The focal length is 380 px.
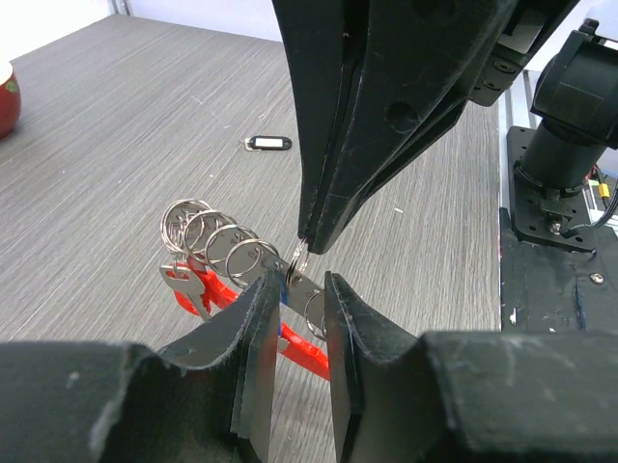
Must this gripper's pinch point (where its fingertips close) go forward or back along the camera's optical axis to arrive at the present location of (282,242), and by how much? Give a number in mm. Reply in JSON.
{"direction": "forward", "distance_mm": 184}

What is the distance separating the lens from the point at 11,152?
1.331ft

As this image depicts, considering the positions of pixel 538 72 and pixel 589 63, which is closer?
pixel 589 63

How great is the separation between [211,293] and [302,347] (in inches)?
2.22

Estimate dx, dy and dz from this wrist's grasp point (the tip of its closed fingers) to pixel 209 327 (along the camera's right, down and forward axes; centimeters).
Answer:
(-2.1, 0.4, -5.9)

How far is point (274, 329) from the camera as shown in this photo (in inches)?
4.89

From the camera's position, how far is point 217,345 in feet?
0.254

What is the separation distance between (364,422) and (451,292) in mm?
262

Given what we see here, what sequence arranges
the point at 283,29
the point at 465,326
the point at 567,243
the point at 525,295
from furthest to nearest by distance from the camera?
the point at 567,243 > the point at 525,295 > the point at 465,326 > the point at 283,29

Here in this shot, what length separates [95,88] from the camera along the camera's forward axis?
0.510 metres

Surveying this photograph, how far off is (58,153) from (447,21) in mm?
459

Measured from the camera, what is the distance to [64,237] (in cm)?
32.7

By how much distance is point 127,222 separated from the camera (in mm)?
343

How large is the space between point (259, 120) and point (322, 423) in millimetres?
359

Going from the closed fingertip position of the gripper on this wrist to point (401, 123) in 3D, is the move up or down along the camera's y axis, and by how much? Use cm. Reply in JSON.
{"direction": "up", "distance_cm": 4.6}

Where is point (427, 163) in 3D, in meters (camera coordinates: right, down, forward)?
(0.132, -0.079, 0.424)

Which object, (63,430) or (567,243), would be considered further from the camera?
(567,243)

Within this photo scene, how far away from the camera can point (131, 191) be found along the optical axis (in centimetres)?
37.1

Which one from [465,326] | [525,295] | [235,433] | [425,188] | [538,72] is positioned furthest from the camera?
[538,72]

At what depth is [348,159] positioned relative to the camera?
111 mm

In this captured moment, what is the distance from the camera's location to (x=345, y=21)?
0.255 ft

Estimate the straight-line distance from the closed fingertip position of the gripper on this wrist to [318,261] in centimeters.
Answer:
17.2

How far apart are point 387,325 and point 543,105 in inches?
13.25

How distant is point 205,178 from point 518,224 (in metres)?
0.308

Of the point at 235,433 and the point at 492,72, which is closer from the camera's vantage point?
the point at 235,433

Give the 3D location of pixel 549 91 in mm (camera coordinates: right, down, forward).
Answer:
(206, -122, 322)

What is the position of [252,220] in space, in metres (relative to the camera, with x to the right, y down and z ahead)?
(-0.053, -0.012, 0.351)
